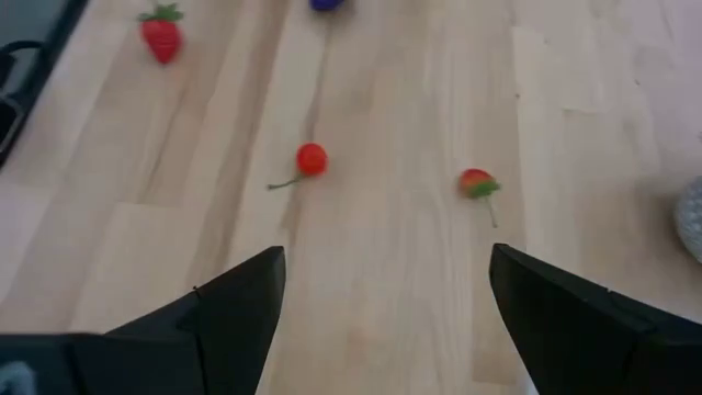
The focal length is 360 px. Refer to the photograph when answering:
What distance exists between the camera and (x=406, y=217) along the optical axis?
0.949 feet

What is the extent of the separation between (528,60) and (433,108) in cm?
12.5

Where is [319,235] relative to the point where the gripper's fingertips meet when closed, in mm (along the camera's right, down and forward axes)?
(-36, 9, 168)

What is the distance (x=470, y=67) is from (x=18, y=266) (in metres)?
0.409

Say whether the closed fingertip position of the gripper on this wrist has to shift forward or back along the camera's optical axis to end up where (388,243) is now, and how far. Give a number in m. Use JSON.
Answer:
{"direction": "forward", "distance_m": 0.171}

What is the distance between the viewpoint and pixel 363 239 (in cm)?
27.9

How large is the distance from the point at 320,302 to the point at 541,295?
19.8 cm

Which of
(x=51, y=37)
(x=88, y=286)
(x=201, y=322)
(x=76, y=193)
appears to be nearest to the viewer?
(x=201, y=322)

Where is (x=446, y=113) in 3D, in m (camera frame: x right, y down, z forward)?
(0.088, -0.080, 0.330)

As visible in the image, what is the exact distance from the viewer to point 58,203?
266 millimetres

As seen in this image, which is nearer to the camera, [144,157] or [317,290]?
[317,290]

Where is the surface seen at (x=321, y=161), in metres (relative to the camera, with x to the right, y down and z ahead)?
(-0.024, -0.030, 0.282)

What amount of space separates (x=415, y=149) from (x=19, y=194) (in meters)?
0.313

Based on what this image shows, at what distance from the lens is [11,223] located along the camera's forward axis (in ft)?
0.845

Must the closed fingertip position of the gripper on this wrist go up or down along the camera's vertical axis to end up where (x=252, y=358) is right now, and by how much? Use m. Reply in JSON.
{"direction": "down", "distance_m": 0.018}

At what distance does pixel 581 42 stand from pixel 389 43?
0.214 metres

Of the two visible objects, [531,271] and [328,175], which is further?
[328,175]

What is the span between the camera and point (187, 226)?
0.883 feet

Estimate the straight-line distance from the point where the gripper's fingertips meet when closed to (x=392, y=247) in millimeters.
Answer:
173

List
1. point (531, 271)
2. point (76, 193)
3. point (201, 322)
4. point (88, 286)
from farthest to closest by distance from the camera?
point (76, 193) → point (88, 286) → point (531, 271) → point (201, 322)

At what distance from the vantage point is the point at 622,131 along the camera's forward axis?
1.125 feet

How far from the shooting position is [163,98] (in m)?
0.307

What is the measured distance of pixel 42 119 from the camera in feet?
0.948

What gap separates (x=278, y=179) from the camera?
0.953 feet

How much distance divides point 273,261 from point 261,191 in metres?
0.201

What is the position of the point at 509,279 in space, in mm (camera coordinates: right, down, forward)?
(41, 21, 93)

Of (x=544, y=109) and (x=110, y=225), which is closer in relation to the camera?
(x=110, y=225)
